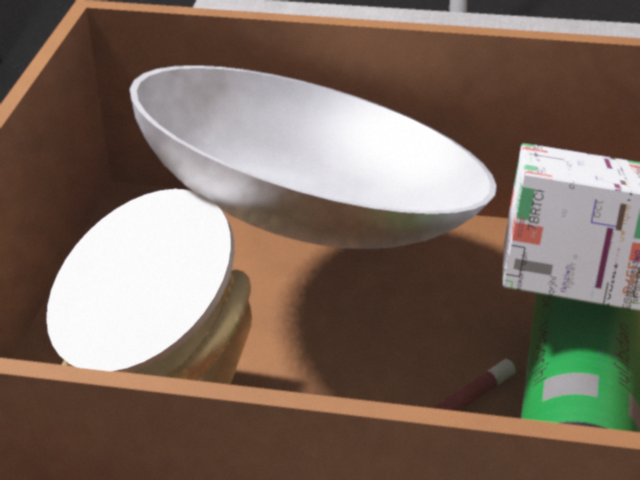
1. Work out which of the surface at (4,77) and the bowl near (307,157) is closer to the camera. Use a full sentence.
Of the two, the surface at (4,77) and the bowl near (307,157), the one nearest the camera is the bowl near (307,157).
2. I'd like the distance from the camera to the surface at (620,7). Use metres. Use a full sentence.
Measured from the camera, the surface at (620,7) is 2.481 m away.
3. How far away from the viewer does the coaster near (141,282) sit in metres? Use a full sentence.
From the lens, the coaster near (141,282) is about 0.598 m away.
